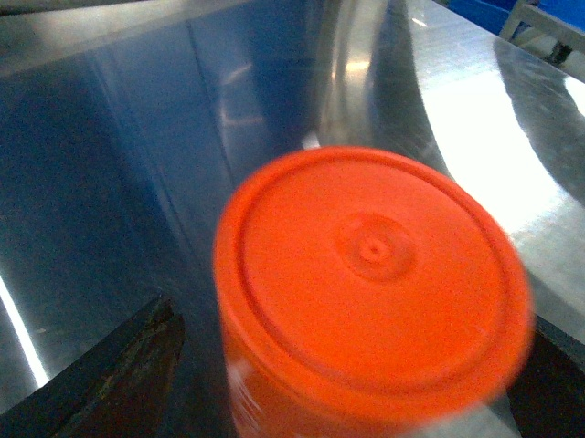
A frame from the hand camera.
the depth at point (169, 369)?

0.091 meters.

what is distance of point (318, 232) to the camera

0.062 meters.

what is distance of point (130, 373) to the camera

0.073 meters.

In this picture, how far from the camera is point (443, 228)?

0.064 meters.

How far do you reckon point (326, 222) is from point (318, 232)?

0.002 meters.

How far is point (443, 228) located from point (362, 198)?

0.015 meters.

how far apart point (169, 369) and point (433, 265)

0.068 meters.

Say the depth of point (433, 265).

0.062 meters.

